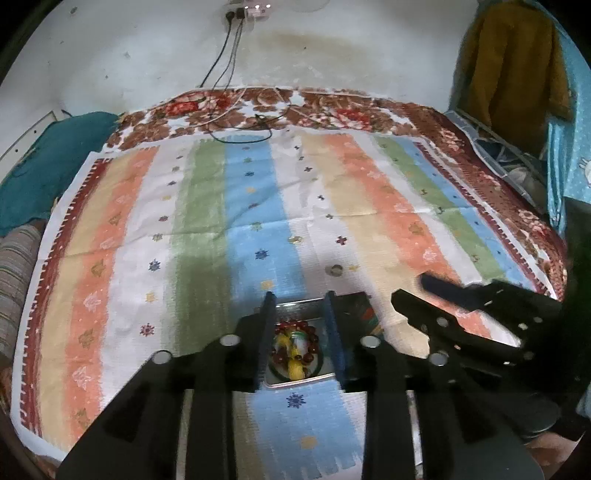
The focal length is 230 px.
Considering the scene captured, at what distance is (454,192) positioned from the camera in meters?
0.603

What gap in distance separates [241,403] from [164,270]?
23.5 cm

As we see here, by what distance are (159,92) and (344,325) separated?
1071 millimetres

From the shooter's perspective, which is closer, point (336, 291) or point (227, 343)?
point (227, 343)

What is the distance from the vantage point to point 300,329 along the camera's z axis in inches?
11.24

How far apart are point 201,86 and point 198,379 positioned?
40.31 inches

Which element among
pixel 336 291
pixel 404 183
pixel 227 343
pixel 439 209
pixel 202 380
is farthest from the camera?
pixel 404 183

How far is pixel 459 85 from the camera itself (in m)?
0.810

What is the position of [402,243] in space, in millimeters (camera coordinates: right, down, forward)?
(204, 0, 420)

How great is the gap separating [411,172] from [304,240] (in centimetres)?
46.1

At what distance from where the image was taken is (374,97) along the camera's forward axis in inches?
35.41

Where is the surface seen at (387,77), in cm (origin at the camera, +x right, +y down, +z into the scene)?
(43.1, -81.5, 82.9)

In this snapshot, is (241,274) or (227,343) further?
(241,274)

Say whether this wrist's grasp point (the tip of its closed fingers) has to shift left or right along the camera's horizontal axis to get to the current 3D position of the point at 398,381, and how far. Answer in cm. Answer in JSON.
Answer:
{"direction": "right", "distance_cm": 3.3}

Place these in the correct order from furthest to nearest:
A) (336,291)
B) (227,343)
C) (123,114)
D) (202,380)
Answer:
(123,114)
(336,291)
(227,343)
(202,380)

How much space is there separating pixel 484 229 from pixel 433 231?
232 mm

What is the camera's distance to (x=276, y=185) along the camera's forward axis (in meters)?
0.486

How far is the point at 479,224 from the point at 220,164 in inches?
29.05

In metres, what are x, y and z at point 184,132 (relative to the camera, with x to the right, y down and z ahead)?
(-0.381, -0.372, 0.620)

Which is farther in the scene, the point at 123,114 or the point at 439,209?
the point at 123,114

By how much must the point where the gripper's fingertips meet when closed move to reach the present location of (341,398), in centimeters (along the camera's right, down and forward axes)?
(5.2, 15.8, 10.2)

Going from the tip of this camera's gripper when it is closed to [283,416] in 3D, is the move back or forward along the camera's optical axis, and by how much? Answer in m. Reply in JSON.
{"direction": "forward", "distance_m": 0.082}

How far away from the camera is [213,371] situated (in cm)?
6.6

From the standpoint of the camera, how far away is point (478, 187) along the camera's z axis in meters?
0.674

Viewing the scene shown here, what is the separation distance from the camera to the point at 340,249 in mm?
390

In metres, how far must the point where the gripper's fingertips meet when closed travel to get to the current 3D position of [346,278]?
0.236

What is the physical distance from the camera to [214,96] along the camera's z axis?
0.738 metres
